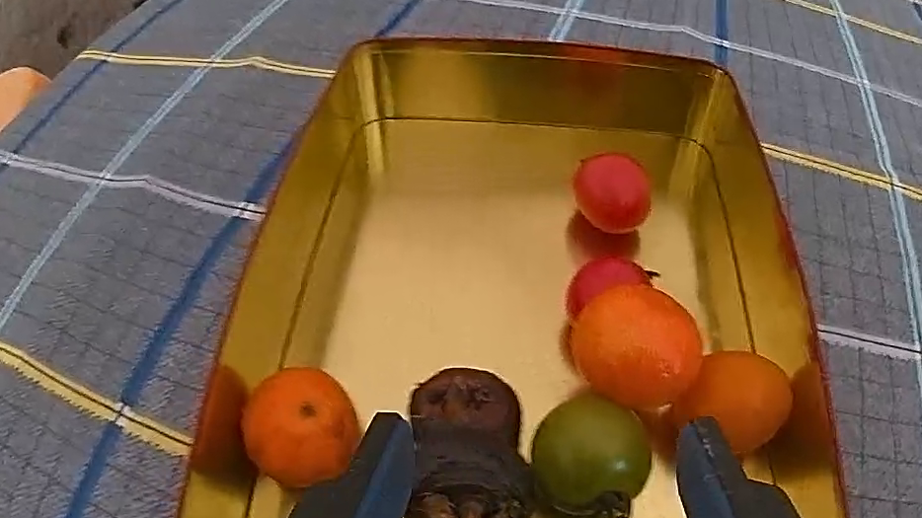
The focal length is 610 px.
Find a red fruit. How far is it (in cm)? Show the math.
Pixel: (613, 183)
Edges: (612, 153), (612, 233)
Apparent span = 233 − 153 = 80 px
True span ≈ 3.3 cm
Depth = focal length × true span / apparent span = 610 × 3.3 / 80 = 25.2 cm
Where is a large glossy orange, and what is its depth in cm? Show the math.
Pixel: (635, 342)
Edges: (591, 300), (682, 391)
Apparent span = √((682 − 591)² + (391 − 300)²) = 129 px
True span ≈ 3.9 cm
Depth = focal length × true span / apparent span = 610 × 3.9 / 129 = 18.4 cm
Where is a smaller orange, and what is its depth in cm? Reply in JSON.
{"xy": [300, 422], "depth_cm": 16.3}
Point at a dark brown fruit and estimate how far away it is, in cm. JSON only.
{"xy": [470, 503], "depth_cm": 15.1}
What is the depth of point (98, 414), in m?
0.18
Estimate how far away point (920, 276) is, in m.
0.26
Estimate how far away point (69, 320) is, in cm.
20.8
